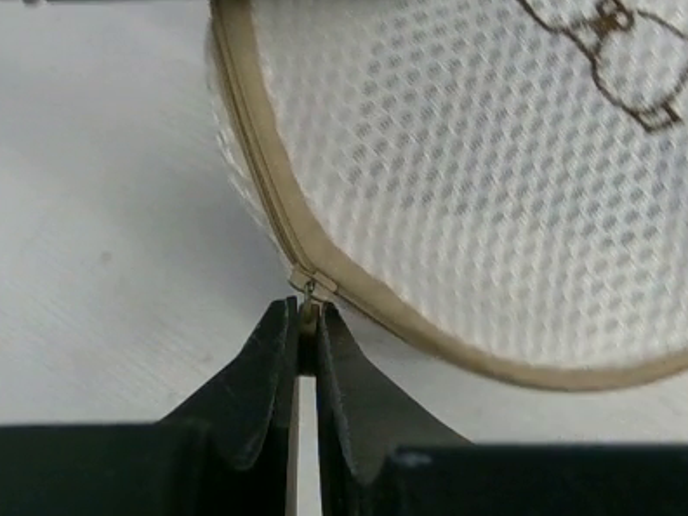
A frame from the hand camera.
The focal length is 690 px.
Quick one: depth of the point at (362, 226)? 5.7in
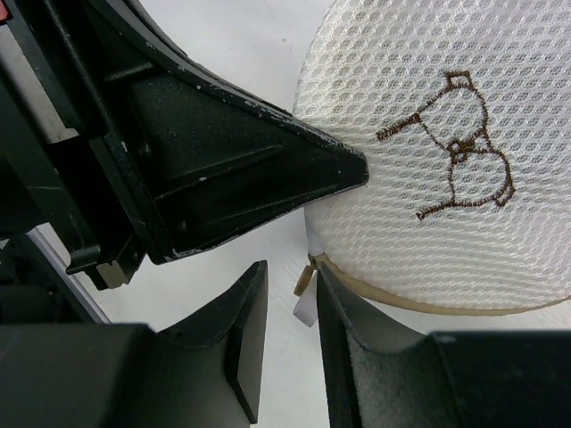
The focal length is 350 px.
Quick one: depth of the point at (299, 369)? 11.1in
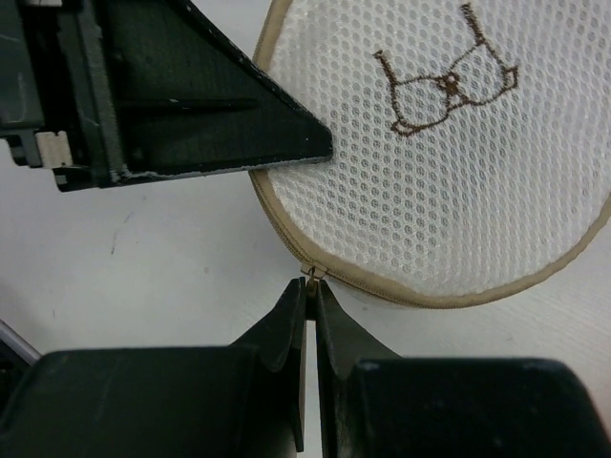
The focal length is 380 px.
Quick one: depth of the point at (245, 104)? 5.5in
